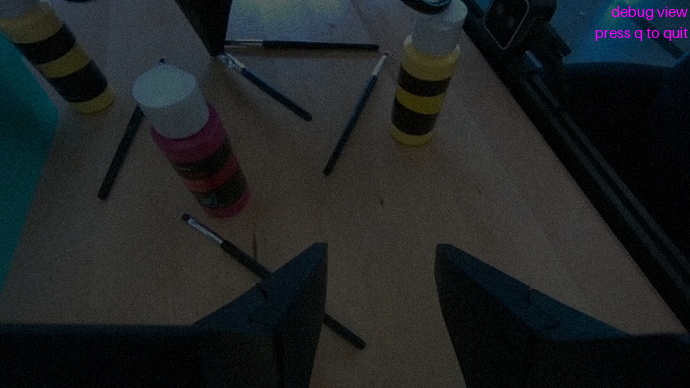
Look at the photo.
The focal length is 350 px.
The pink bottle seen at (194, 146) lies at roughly 16.9 cm from the camera.
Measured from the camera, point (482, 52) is 32.8 cm away.
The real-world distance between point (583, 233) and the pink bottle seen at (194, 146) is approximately 24.6 cm.
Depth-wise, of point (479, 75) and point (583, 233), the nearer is point (583, 233).
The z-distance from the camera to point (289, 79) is 29.8 cm.
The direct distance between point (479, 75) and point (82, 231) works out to 32.7 cm.
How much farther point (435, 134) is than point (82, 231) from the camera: 4.8 cm.
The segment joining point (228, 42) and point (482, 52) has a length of 23.7 cm.
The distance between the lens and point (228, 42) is 31.6 cm.
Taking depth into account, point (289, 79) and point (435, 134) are 13.2 cm apart.
